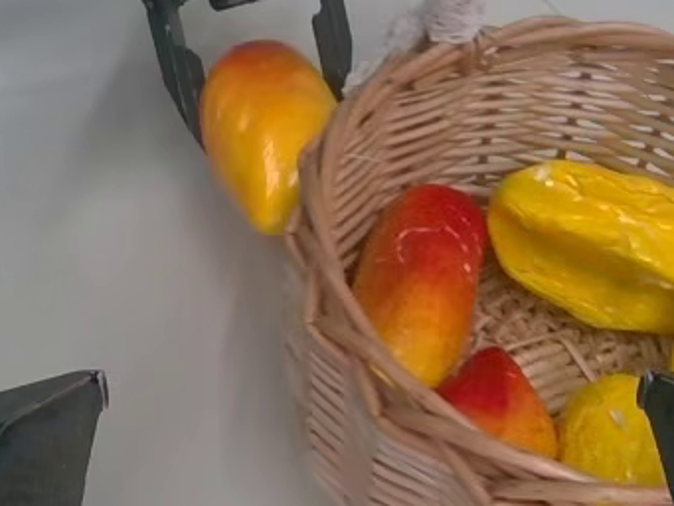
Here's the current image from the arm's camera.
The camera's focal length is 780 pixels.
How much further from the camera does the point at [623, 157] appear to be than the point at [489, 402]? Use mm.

75

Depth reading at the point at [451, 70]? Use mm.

286

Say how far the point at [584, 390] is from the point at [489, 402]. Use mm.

45

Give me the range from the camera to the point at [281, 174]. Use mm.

321

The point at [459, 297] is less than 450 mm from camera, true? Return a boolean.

true

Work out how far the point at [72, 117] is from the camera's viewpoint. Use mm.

430

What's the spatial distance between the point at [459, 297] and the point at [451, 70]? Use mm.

81

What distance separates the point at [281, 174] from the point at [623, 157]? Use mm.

136

